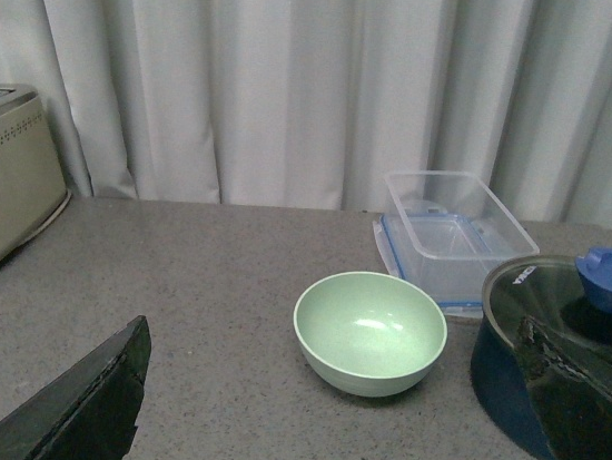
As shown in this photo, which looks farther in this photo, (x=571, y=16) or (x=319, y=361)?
(x=571, y=16)

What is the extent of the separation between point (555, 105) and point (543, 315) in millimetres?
351

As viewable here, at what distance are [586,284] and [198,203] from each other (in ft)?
1.745

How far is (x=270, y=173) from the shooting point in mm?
662

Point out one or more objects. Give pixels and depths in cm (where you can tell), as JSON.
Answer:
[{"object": "green bowl", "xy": [371, 332], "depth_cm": 44.2}, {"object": "clear plastic container", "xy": [454, 234]}, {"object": "glass lid", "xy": [550, 297]}]

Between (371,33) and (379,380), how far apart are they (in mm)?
422

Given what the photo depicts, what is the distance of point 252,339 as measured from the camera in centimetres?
44.8

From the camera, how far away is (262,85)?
59.0 centimetres

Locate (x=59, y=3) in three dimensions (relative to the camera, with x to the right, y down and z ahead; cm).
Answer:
(-30.8, -28.3, 53.4)

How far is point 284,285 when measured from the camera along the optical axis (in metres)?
0.523

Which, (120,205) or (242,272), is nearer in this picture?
(242,272)

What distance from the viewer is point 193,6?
0.547 metres

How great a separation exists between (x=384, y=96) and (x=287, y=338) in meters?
0.345

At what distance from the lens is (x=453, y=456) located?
349mm

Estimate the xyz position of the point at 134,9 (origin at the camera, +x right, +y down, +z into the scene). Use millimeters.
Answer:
(-218, -279, 547)

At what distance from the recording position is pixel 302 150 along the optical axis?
2.082ft

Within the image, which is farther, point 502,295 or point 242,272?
point 242,272

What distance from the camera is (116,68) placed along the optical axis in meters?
0.617
